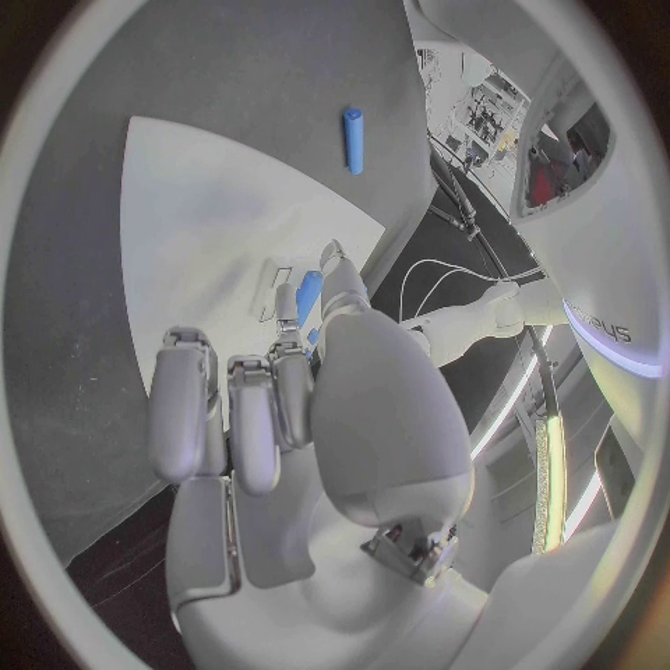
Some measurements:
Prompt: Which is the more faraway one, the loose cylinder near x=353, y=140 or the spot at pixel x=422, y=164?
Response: the spot at pixel x=422, y=164

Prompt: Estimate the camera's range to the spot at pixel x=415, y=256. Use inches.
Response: 26.8 inches

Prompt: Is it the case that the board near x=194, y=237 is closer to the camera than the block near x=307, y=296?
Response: yep

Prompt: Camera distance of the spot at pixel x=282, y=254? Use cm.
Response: 16.9 centimetres

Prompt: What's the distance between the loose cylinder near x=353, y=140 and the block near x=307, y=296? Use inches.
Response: 5.2 inches

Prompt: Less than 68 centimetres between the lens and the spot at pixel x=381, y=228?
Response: yep

